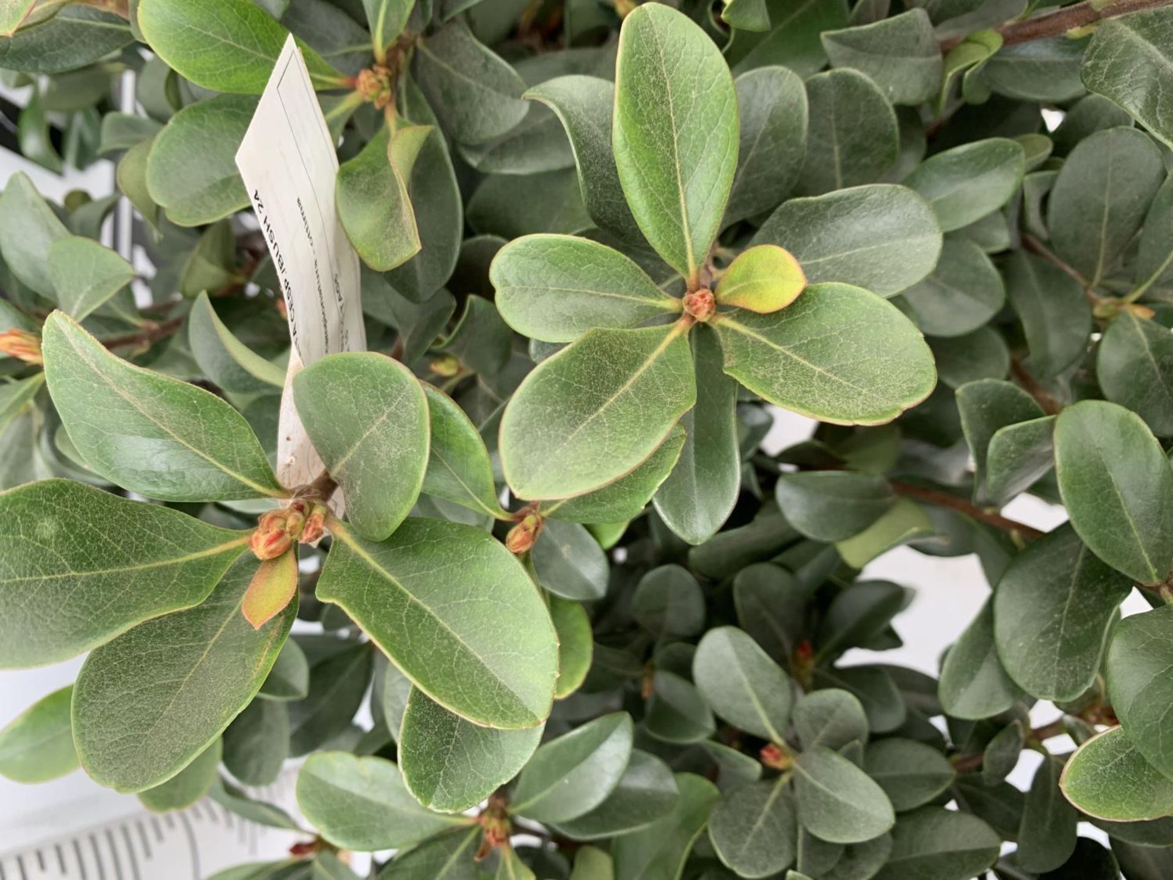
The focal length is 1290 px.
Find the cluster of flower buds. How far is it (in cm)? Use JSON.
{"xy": [288, 528], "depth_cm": 26.6}
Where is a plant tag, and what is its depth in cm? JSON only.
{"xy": [299, 239], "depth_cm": 26.9}
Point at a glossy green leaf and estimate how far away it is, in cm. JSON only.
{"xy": [150, 424], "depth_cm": 25.7}
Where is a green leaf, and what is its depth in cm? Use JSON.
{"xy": [171, 687], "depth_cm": 25.7}
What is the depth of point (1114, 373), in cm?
31.4
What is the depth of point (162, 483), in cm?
26.4
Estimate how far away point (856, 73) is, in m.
0.292
